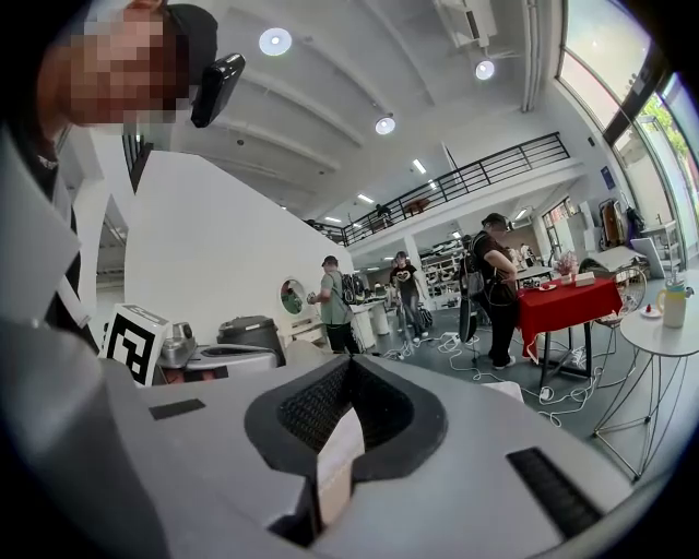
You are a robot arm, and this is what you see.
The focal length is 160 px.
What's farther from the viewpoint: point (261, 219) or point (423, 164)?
point (423, 164)
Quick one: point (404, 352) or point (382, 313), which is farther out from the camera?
point (382, 313)
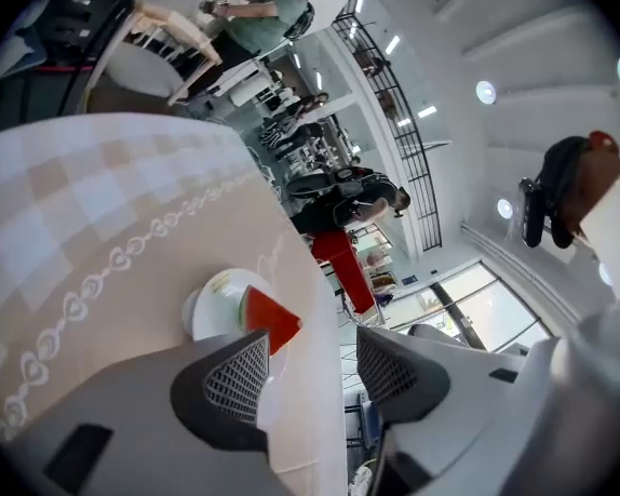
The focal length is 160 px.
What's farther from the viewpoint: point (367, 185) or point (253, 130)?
point (253, 130)
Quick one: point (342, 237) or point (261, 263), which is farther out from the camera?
point (342, 237)
